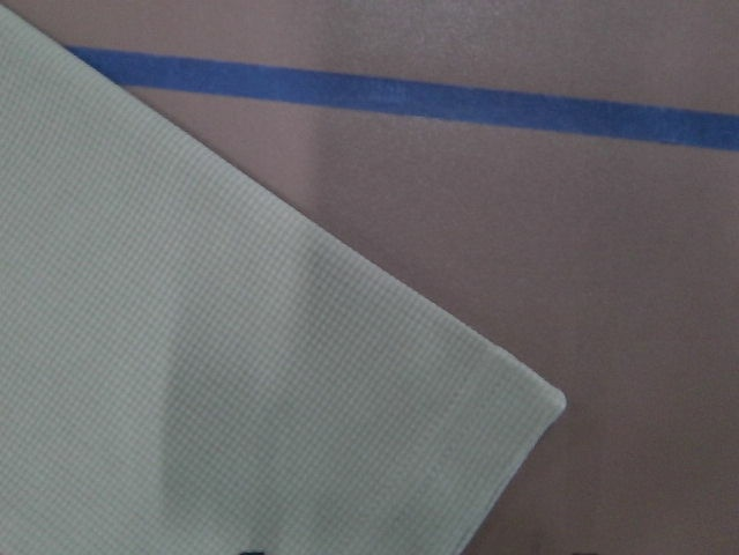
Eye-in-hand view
The distance from the camera to the spot at pixel [222, 41] is 15.6 centimetres.
From the look of it, the spot at pixel [177, 341] is 15.5 centimetres from the camera.
The camera is separated from the spot at pixel [542, 91] by 15.2 centimetres.
The spot at pixel [611, 53] appears at a camera distance of 15.1 centimetres.
The real-world distance between the spot at pixel [634, 399] and the spot at pixel [290, 396] is approximately 9.7 centimetres.
The spot at pixel [165, 137] appears at a camera distance of 15.5 centimetres.
Between the spot at pixel [222, 41] and the spot at pixel [611, 53], the distance is 11.2 centimetres.
